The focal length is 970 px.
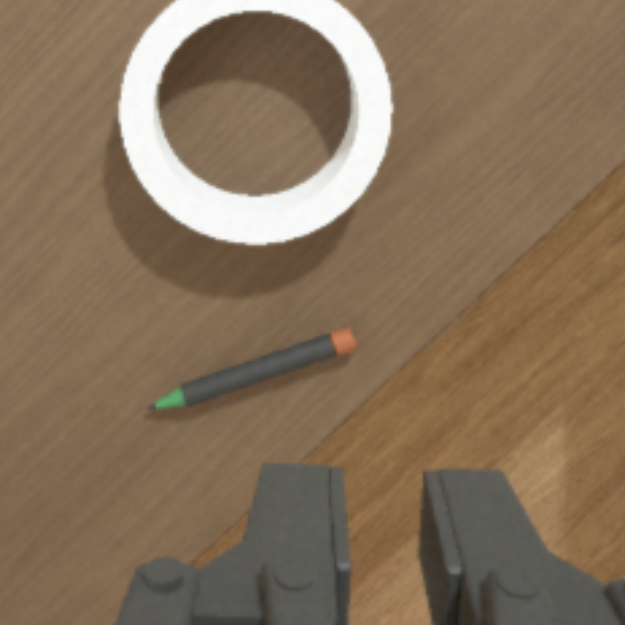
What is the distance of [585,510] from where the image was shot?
4.628ft

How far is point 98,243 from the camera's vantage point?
38.6 centimetres

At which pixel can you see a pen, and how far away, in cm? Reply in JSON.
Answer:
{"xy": [259, 370], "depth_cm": 40.2}

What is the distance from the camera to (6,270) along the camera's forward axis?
1.270 ft

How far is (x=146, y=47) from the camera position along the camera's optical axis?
13.15 inches

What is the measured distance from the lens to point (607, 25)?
36.8 cm

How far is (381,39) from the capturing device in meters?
0.363

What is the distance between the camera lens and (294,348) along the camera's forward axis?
1.320 ft

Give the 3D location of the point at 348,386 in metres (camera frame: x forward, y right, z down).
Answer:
(0.418, 0.015, 0.029)

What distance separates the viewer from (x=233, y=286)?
39.7 cm
